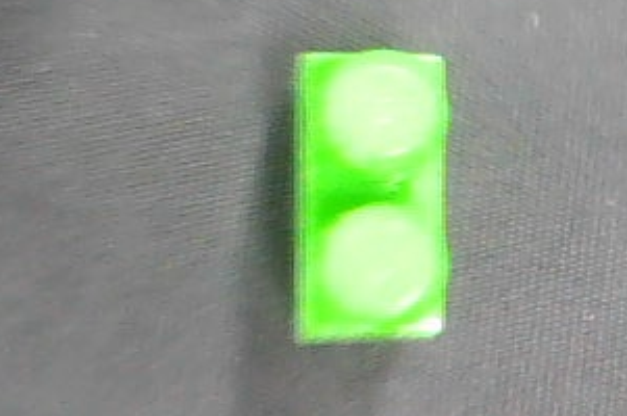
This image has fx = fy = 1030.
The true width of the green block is 1.3 inches.
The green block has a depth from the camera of 8.8 inches.
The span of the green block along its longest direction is 2.4 inches.
